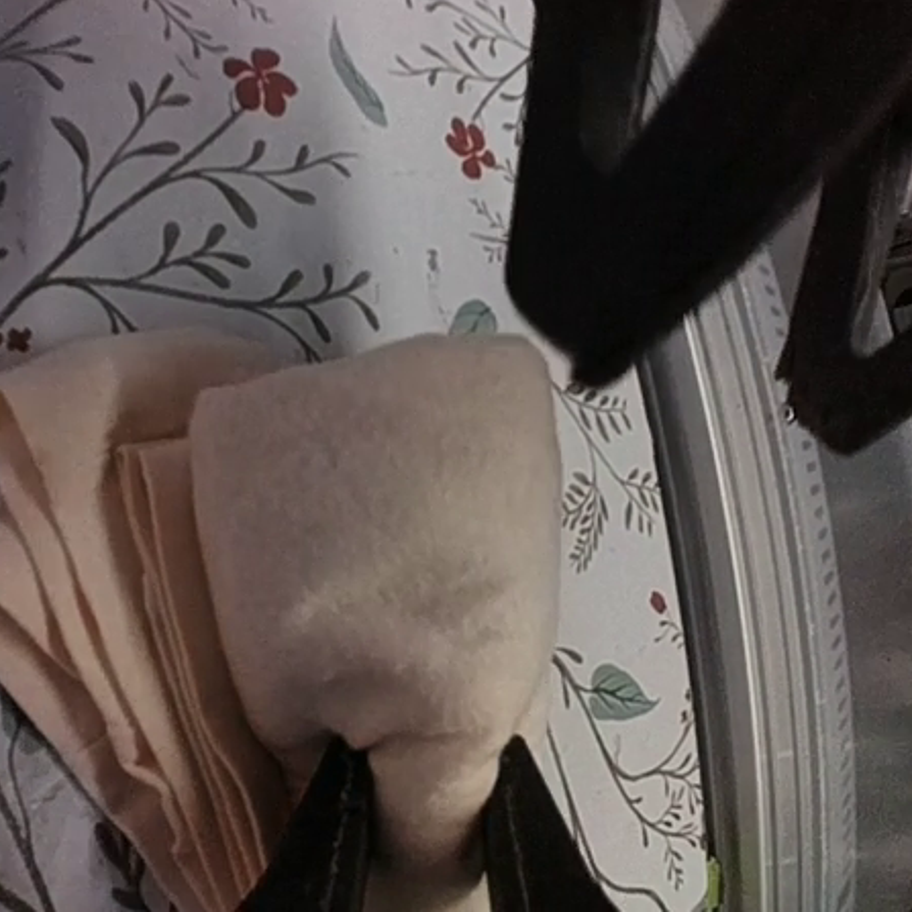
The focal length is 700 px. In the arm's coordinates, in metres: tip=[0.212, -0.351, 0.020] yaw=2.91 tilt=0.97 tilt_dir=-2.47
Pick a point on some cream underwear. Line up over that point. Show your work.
Cream underwear: at (372, 525)
Where the gripper would land: (332, 738)
Gap right in the image ≈ -0.022 m (as if seen from straight overhead; perspective puts the point's pixel right of the landing spot)
Gap up in the image ≈ 0.034 m
Image right, in the arm's axes = (cos(yaw), sin(yaw)) = (cos(2.91), sin(2.91)) = (-0.973, 0.230)
Image up, in the arm's axes = (-sin(yaw), cos(yaw)) = (-0.230, -0.973)
Move = gap right × image right + gap up × image up = -0.022 × (-0.973, 0.230) + 0.034 × (-0.230, -0.973) = (0.014, -0.038) m
Goal = tip + move = (0.212, -0.351) + (0.014, -0.038) = (0.226, -0.389) m
Length of the move = √(0.014² + (-0.038)²) = 0.040 m
Lined up before the move (within 0.02 m)? 0.040 ≥ 0.02, so no
